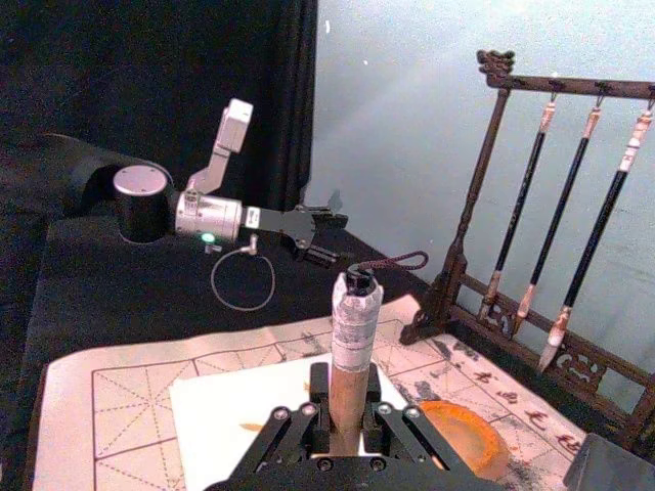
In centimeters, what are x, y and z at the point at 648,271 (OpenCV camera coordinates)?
(36.2, 2.9, 44.7)

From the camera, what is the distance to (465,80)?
0.646 m

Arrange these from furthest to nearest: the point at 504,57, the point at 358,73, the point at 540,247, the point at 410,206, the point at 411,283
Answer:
the point at 358,73 > the point at 410,206 > the point at 411,283 > the point at 540,247 > the point at 504,57

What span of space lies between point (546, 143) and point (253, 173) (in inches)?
29.67

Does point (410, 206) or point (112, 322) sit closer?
point (112, 322)

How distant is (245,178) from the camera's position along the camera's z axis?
43.27 inches

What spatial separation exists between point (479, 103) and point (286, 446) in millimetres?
634

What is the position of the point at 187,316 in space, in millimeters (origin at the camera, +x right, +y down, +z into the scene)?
(-183, 95, 537)

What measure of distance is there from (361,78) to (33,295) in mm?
863

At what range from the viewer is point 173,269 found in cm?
65.8

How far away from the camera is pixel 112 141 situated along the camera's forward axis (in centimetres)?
92.3

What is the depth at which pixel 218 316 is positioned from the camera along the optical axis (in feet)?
1.796

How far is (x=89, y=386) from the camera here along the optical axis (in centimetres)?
39.5

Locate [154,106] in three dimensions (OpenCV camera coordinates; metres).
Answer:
(-0.401, -0.326, 0.939)

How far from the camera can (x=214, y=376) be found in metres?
0.432

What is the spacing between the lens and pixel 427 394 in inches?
17.89

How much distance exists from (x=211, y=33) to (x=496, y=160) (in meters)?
0.731

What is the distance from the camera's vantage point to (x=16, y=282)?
2.785 feet

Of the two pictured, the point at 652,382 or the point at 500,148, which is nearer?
the point at 652,382

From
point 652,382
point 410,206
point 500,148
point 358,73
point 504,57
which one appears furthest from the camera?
point 358,73

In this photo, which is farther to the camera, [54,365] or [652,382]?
[54,365]

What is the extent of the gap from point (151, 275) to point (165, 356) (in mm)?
212

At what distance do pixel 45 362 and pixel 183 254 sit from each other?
12.70 inches
